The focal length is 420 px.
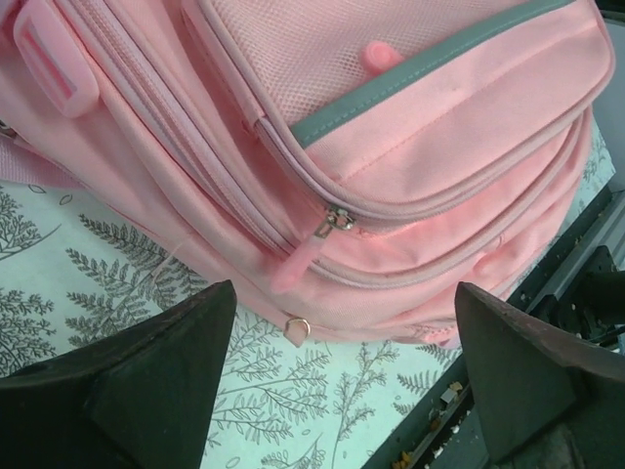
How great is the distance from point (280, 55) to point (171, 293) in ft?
0.444

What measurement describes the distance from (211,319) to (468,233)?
0.138 meters

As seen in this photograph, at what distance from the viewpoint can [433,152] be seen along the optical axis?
0.565 ft

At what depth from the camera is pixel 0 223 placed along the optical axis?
7.75 inches

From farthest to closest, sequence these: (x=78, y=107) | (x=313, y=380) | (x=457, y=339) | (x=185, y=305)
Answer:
(x=457, y=339)
(x=313, y=380)
(x=78, y=107)
(x=185, y=305)

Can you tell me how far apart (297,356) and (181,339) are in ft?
0.540

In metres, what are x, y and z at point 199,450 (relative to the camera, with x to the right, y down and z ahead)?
(-0.032, 0.061, 0.120)

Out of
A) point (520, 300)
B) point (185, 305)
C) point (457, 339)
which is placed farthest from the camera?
point (520, 300)

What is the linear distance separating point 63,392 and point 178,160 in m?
0.116

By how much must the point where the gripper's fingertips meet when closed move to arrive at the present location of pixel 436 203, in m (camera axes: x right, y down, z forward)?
(0.040, -0.033, 0.019)

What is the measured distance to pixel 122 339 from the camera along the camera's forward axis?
9.5 cm

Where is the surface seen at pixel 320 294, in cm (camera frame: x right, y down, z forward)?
(0.4, 2.7, 19.1)

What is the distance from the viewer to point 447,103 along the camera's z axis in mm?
177

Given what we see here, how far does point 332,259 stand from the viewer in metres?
0.180

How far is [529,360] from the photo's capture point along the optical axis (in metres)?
0.084

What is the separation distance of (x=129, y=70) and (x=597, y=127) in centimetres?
73.1

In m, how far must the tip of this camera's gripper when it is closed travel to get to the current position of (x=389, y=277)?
0.050

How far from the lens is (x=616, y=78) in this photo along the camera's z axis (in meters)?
0.629

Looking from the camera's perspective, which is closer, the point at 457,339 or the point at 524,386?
the point at 524,386

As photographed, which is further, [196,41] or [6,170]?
[6,170]

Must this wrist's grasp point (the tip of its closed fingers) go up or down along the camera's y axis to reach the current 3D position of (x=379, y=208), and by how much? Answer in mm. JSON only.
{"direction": "up", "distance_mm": 30}

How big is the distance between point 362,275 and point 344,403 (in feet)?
0.416

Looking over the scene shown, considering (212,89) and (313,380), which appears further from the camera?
(313,380)

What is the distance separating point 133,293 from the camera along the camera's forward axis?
0.721 ft

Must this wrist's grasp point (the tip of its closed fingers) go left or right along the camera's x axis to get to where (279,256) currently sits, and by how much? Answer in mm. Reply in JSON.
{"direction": "left", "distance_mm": 24}

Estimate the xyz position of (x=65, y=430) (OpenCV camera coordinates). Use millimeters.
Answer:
(-37, 30, 66)

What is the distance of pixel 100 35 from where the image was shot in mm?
146
